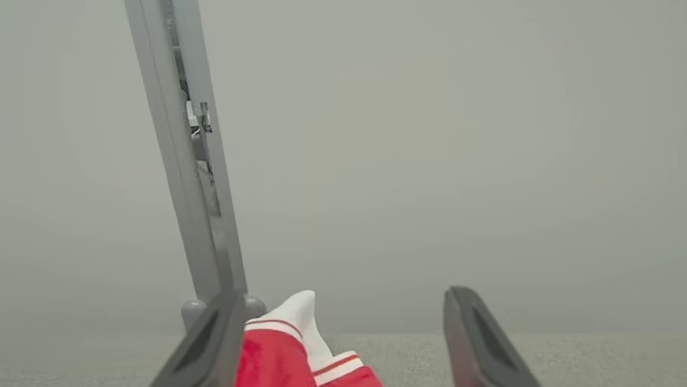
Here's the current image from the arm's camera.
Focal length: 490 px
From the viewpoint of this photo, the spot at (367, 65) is 56.2 centimetres away.
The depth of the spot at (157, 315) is 71.2 centimetres.
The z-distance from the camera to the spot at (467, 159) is 58.4 centimetres.
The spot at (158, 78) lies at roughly 58.8 centimetres from the camera.
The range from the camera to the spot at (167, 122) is 60.6 centimetres.
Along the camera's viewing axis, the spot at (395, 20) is 54.1 centimetres out.
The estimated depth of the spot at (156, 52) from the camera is 57.7 centimetres.
